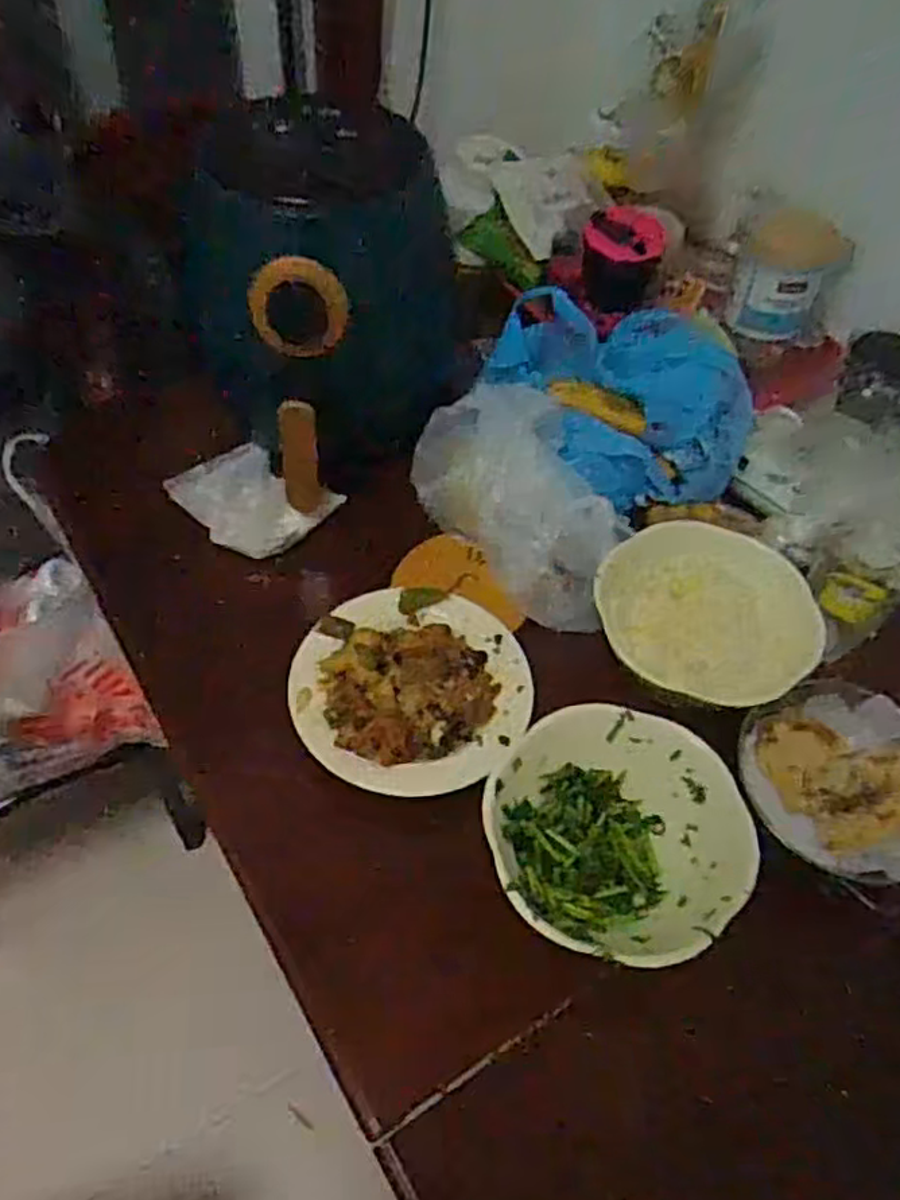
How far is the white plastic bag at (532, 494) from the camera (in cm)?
80.9
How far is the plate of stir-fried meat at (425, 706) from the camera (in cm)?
72.4
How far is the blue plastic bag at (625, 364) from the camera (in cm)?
88.2
